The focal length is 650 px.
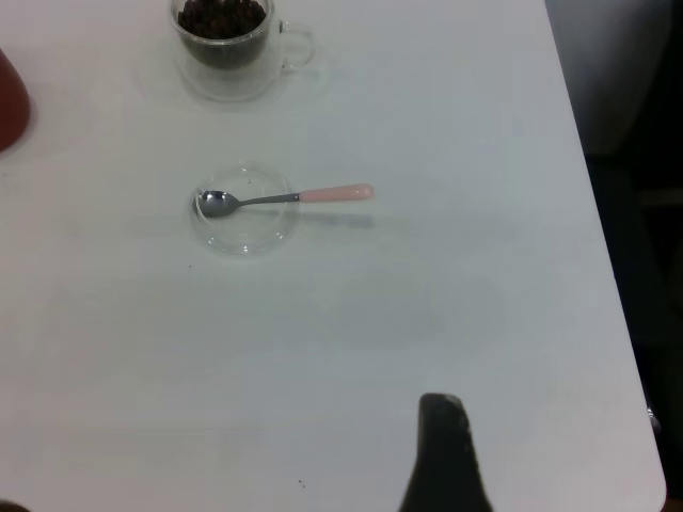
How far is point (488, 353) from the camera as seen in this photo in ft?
1.582

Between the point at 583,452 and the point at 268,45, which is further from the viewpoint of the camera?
the point at 268,45

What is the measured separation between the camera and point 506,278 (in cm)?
51.2

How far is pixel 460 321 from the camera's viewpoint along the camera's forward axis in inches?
19.42

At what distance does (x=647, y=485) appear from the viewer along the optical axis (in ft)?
1.451

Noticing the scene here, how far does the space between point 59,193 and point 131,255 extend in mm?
86

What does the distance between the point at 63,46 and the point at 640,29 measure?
0.679 metres

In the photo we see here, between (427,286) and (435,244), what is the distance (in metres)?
0.039

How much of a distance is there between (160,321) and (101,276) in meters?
0.061

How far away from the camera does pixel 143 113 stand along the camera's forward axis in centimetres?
57.3

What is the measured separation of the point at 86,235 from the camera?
1.686ft

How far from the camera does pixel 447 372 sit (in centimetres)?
47.4

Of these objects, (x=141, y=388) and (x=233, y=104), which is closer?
(x=141, y=388)

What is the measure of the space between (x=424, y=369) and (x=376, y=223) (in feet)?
0.420

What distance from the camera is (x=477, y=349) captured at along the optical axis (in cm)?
48.3

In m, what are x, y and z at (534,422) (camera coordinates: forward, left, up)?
(0.459, -0.139, -0.113)

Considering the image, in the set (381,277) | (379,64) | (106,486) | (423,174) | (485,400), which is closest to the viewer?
(106,486)

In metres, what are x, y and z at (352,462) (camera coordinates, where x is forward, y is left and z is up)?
(0.441, -0.011, -0.136)

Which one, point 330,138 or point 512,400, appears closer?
point 512,400

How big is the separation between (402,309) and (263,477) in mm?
159

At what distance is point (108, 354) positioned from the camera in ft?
1.540

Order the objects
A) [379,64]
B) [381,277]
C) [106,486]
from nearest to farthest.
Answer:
[106,486] < [381,277] < [379,64]

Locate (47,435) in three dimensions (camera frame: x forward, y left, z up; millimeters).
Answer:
(441, 194, -117)
